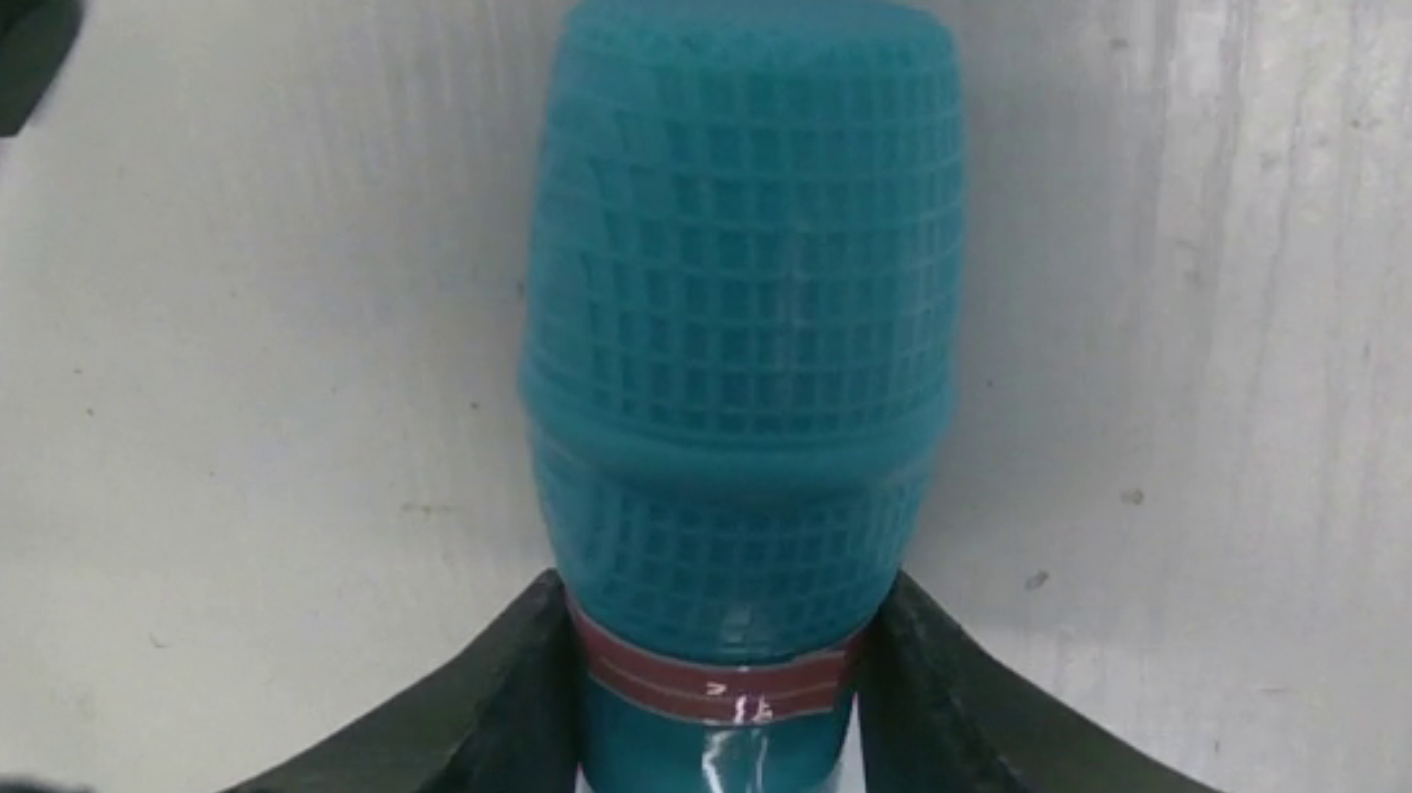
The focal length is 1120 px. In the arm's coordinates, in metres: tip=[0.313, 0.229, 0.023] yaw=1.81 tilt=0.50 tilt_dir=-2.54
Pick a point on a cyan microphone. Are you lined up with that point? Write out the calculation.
Cyan microphone: pixel (744, 257)
Spot straight below the gripper: (724, 584)
Gap right in the image: about 0.009 m
Gap up in the image: about 0.052 m
Image right, in the arm's axes = (cos(yaw), sin(yaw)) = (cos(1.81), sin(1.81)) = (-0.237, 0.972)
Image up, in the arm's axes = (-sin(yaw), cos(yaw)) = (-0.972, -0.237)
Move = gap right * image right + gap up * image up = 0.009 * (-0.237, 0.972) + 0.052 * (-0.972, -0.237) = (-0.053, -0.004) m
New position = tip + move = (0.313, 0.229) + (-0.053, -0.004) = (0.260, 0.225) m
Length of the move = sqrt((-0.053)^2 + (-0.004)^2) = 0.053 m
Lined up (within 0.02 m)? 0.053 >= 0.02, so no
